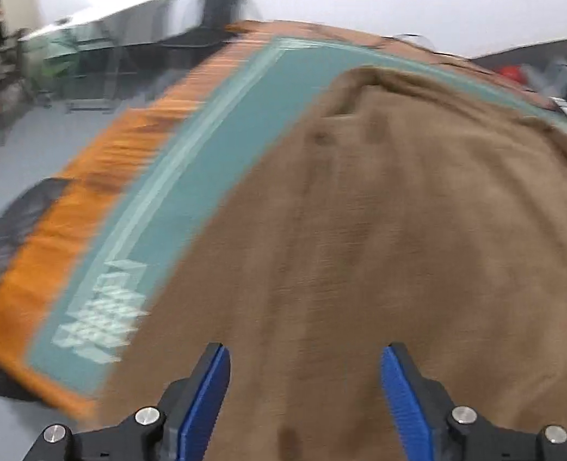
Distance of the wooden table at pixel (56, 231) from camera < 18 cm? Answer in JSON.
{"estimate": false}
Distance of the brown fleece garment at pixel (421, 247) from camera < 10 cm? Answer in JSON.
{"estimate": false}
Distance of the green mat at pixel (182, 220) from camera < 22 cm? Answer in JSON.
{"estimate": false}
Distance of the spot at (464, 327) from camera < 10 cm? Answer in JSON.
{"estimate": false}
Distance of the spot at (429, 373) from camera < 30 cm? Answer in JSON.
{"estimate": true}
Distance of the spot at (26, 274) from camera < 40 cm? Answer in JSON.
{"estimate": true}
